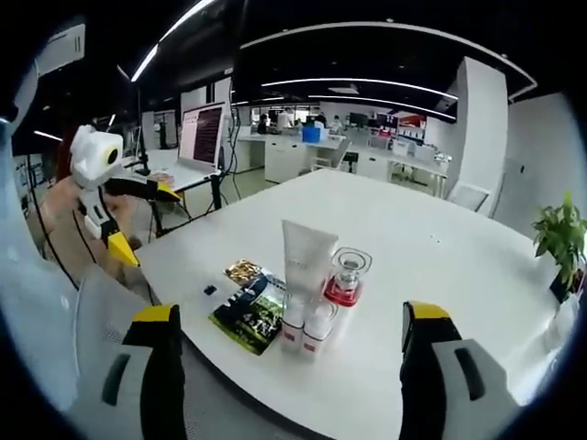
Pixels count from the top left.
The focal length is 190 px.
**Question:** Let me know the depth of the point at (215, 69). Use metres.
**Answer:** About 0.357 metres from the camera.

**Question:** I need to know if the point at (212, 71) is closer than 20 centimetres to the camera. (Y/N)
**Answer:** N

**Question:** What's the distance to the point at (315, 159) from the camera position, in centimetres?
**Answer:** About 283.6 centimetres from the camera.

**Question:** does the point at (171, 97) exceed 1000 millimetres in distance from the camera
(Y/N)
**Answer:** N

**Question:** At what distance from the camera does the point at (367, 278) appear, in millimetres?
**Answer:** Somewhere near 371 millimetres.

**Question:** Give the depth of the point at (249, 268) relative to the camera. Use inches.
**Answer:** About 15.5 inches.

